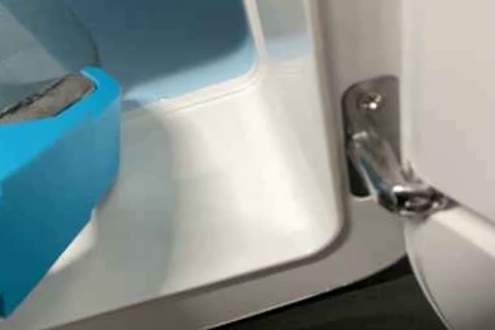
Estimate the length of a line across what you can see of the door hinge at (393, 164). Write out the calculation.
Physical span ≈ 3.0 cm
Edge pixels: (357, 82), (417, 218)
Span in pixels = √((417 - 357)² + (218 - 82)²) = 149 px
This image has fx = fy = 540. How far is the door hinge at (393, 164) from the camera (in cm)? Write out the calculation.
Depth = focal length · physical span / span in pixels = 540 · 3.0 / 149 = 10.9 cm
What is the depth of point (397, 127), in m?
0.11
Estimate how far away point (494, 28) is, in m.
0.07
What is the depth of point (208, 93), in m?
0.21
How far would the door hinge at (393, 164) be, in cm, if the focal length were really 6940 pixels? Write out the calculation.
Depth = focal length · physical span / span in pixels = 6940 · 3.0 / 149 = 139.7 cm
